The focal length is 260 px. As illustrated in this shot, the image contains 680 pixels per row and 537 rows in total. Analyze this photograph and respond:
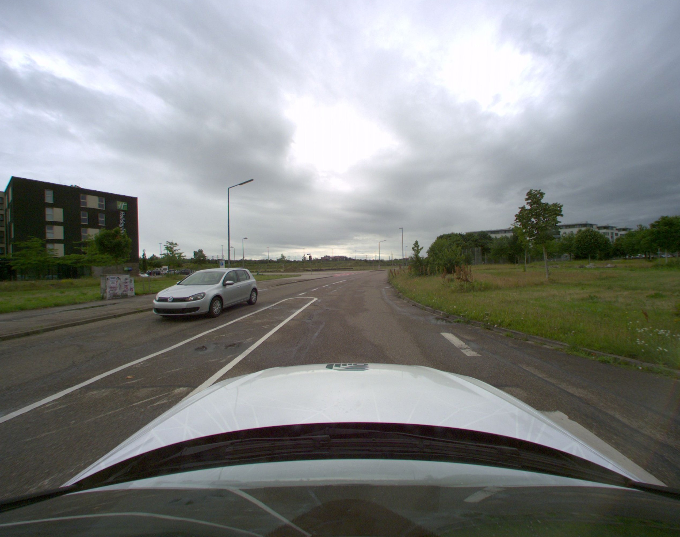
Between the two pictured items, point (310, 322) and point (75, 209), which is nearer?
point (310, 322)

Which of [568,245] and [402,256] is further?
[568,245]

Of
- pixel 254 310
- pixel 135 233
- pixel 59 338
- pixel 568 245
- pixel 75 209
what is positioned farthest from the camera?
pixel 568 245

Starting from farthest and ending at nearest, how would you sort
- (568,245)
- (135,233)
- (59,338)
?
1. (568,245)
2. (135,233)
3. (59,338)

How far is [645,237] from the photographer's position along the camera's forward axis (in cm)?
2789

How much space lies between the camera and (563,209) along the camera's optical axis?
14.9 m

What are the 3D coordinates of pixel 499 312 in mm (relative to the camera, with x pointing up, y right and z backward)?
(-1095, 4059, -6544)

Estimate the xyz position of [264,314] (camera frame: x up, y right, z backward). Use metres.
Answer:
(-1.39, -2.28, -7.92)

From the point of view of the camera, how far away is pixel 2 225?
47.9m

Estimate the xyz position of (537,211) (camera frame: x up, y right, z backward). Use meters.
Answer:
(3.63, 12.73, -16.44)

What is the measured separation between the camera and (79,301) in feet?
35.0

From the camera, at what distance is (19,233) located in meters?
41.3

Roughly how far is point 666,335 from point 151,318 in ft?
37.2

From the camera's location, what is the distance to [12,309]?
8.92m

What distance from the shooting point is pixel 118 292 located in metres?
12.3

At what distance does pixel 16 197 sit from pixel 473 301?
6491cm

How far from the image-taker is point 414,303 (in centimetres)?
994

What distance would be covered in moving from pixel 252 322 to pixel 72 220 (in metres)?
60.1

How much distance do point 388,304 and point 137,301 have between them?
10046 millimetres

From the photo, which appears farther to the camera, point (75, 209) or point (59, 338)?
point (75, 209)

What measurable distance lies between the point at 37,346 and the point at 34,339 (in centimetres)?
76

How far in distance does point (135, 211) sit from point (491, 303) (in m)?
66.1

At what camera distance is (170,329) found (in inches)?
245
